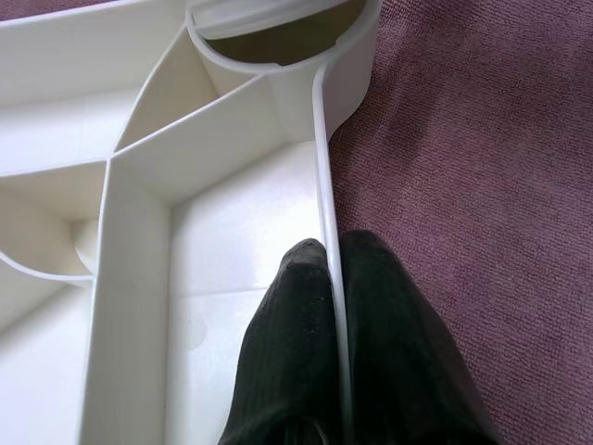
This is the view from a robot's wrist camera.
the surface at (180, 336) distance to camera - 127 mm
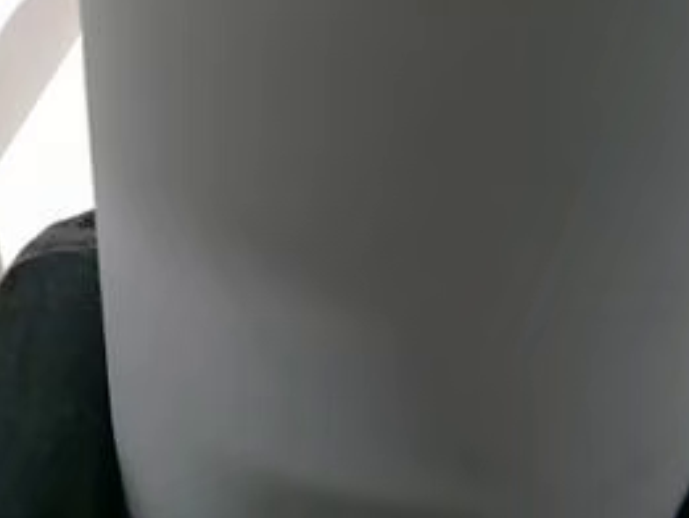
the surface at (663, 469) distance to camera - 60 mm
